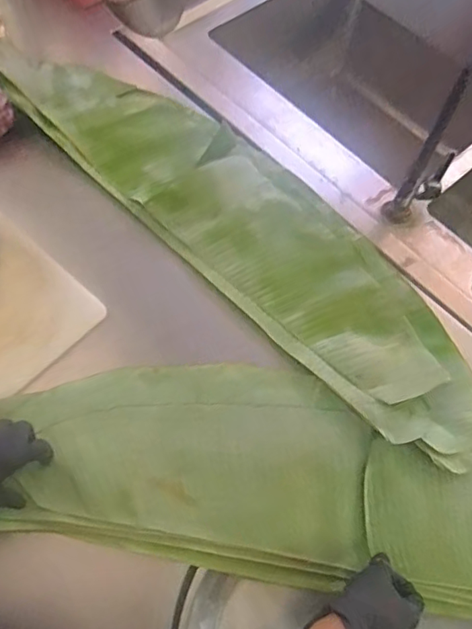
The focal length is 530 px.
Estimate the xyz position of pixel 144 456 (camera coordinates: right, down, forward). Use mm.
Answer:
(-112, 175, 625)

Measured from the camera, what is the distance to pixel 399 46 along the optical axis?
1376 millimetres

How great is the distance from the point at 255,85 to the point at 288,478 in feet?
2.402

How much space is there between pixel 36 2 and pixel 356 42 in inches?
29.72

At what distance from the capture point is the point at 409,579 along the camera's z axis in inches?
23.52

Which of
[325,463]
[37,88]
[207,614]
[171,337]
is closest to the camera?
[207,614]

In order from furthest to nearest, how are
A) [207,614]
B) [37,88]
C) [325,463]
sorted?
[37,88], [325,463], [207,614]

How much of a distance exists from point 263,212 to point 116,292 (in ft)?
0.843

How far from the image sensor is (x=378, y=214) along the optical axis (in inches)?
35.04

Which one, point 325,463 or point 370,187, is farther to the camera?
point 370,187

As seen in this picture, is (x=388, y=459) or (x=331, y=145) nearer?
(x=388, y=459)

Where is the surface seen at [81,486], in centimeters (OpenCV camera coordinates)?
(-18.4, 20.5, 59.9)

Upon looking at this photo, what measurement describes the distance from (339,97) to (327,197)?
73.0cm

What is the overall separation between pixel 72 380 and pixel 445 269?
0.582m

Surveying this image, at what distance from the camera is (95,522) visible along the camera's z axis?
0.578 m

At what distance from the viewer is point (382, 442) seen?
2.135 ft

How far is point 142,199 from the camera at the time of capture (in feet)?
2.654

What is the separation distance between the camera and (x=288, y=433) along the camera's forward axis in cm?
66.0

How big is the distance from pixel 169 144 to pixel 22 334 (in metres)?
0.383

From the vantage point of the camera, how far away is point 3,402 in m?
0.648

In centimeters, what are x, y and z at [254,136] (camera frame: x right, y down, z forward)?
(2.9, -28.9, 93.2)

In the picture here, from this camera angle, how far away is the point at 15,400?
2.146 feet

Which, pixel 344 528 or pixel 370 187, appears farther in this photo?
pixel 370 187
